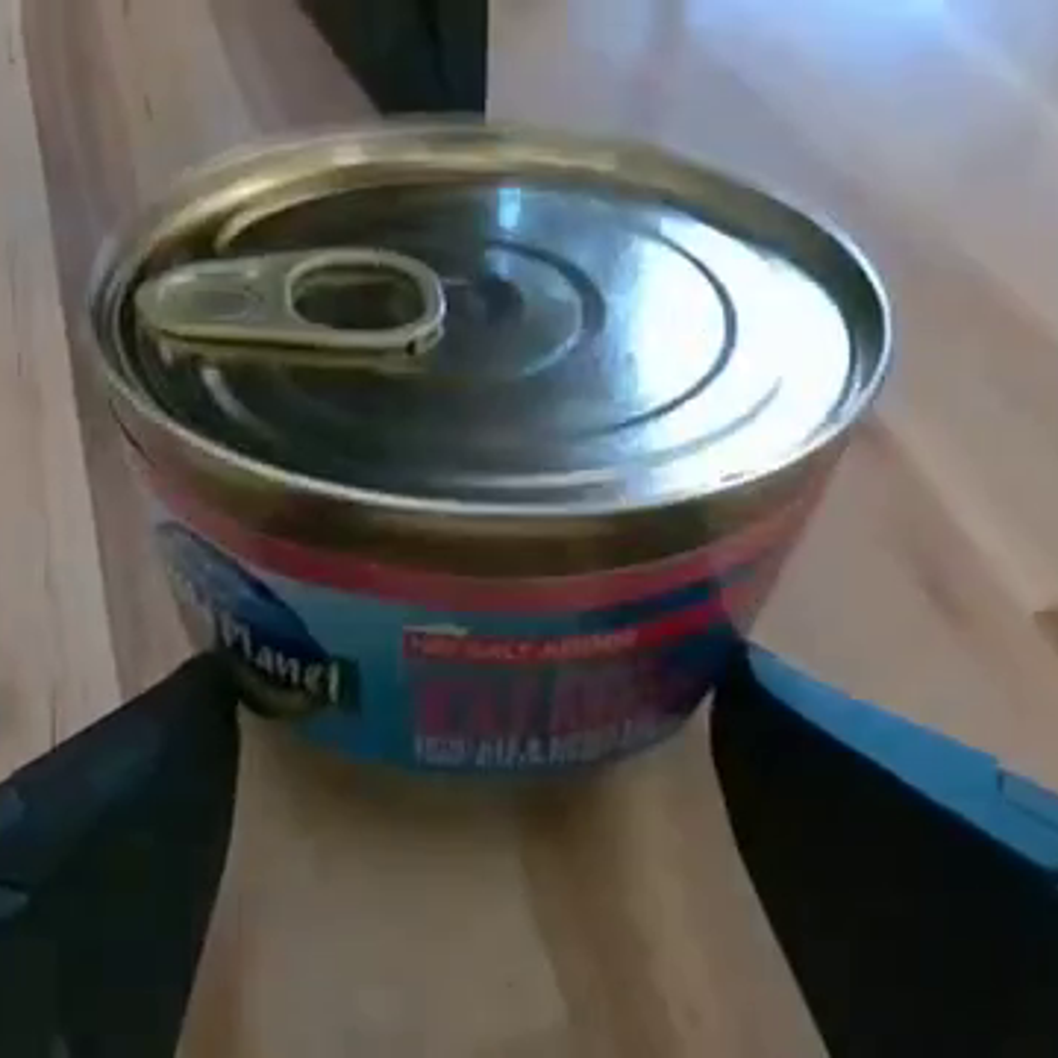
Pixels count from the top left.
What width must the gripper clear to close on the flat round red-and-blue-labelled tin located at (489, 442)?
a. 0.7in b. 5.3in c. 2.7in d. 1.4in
c.
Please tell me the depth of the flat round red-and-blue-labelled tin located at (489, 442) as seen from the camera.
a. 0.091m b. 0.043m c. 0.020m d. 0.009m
a.
